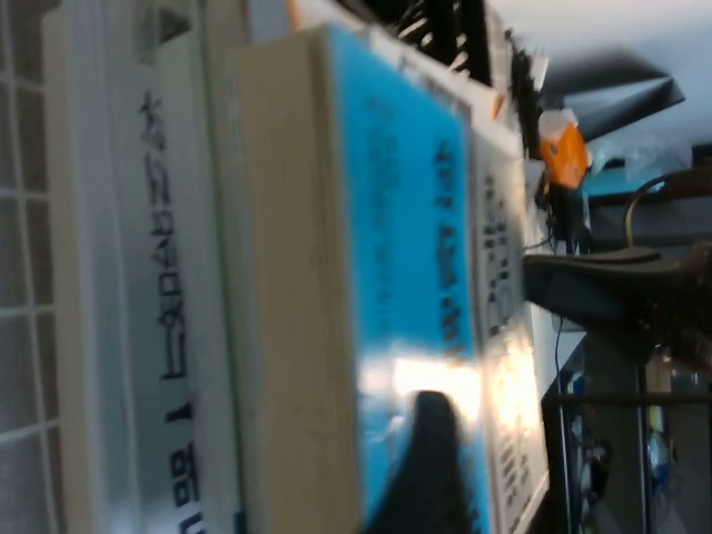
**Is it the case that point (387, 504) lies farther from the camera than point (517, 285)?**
no

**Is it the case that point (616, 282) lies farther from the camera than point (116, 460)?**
yes

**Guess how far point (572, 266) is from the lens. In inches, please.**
It's 13.8 inches away.

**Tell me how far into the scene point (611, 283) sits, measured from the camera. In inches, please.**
Estimated at 13.6 inches.

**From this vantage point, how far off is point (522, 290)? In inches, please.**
I'd estimate 13.5 inches.

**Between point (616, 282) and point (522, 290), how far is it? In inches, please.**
Roughly 1.9 inches.

